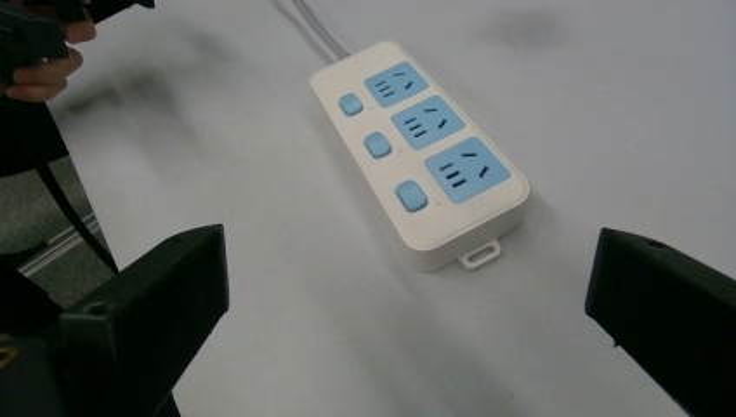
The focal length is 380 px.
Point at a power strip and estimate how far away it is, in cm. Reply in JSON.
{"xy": [448, 186], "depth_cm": 19.8}
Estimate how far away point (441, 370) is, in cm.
17.8
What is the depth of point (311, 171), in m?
0.263
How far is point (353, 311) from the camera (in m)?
0.203
